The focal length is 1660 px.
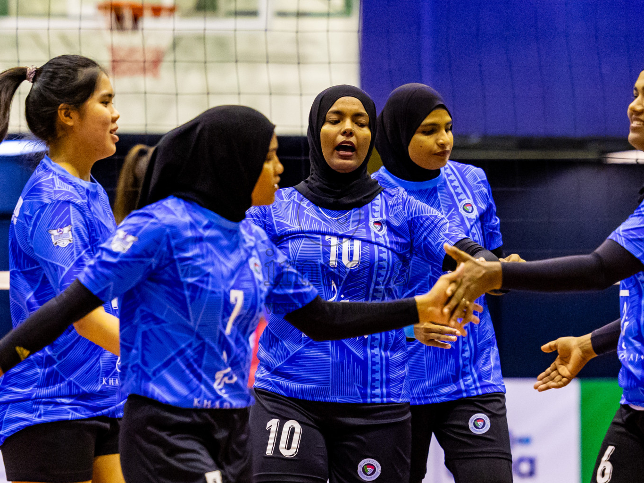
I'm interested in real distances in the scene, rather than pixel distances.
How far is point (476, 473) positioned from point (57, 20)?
9.28 metres

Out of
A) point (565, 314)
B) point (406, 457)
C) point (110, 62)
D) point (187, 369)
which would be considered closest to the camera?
point (187, 369)

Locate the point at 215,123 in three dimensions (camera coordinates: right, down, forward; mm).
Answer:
(-278, -310, 4362)

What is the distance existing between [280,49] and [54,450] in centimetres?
1008

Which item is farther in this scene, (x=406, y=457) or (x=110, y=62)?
(x=110, y=62)

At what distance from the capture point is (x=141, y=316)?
4.19m

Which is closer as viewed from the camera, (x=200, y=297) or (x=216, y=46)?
(x=200, y=297)

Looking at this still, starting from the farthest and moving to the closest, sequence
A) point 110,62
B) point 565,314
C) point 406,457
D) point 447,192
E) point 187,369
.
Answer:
point 110,62, point 565,314, point 447,192, point 406,457, point 187,369

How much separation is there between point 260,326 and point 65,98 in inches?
151

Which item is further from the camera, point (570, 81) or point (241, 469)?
point (570, 81)

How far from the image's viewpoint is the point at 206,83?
1460 centimetres

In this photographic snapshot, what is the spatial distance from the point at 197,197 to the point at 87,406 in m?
1.14

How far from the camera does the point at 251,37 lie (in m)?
14.8

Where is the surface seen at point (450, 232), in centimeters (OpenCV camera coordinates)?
(48, -3, 613)

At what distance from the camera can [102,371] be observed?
535 centimetres

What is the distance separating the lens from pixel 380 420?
564cm

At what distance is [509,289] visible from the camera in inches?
233

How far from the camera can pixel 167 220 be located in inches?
164

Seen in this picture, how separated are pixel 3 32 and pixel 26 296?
30.8 feet

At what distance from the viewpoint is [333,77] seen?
1393 cm

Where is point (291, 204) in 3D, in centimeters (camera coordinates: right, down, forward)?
(-11, -13, 596)

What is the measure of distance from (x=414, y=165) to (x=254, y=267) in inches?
98.1

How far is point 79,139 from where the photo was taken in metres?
5.62
